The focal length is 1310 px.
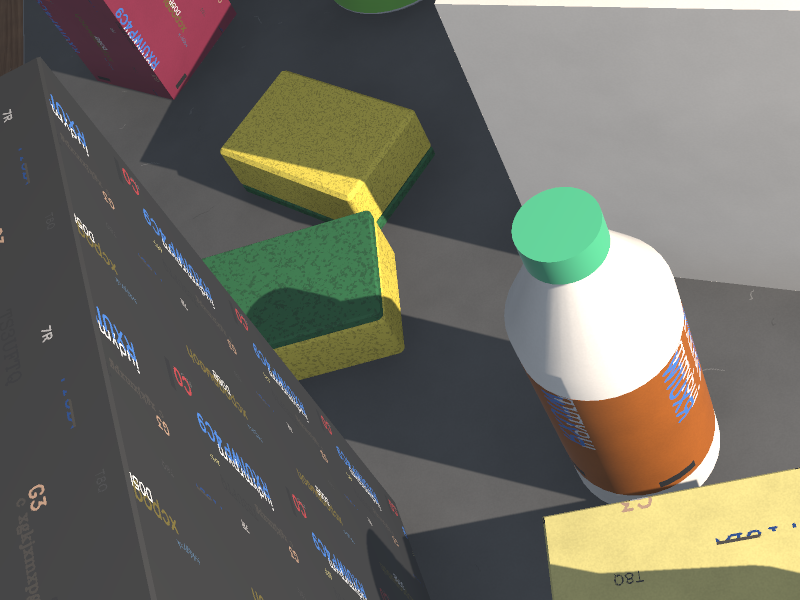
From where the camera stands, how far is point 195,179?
72.5 cm

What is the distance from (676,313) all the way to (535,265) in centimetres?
6.1

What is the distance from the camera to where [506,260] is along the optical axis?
623 millimetres

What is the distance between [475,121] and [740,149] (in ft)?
0.684

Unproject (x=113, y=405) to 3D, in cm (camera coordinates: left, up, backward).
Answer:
(6.0, -2.2, -27.4)

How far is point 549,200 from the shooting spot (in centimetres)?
43.1

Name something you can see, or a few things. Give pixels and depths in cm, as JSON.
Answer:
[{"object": "sponge", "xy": [319, 293], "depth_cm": 60.2}]

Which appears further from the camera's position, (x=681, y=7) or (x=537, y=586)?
(x=537, y=586)

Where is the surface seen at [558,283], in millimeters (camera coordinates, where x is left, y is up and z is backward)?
(-52, 5, -427)

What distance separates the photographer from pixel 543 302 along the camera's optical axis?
0.439 metres

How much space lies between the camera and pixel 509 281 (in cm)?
61.5

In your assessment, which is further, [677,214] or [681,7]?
[677,214]

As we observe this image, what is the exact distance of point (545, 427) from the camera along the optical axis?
567 millimetres

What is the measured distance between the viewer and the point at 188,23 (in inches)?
29.90

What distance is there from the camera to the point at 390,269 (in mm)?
628

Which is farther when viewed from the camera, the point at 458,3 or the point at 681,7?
the point at 458,3

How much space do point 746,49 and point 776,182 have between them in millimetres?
74

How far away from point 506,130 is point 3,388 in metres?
0.294
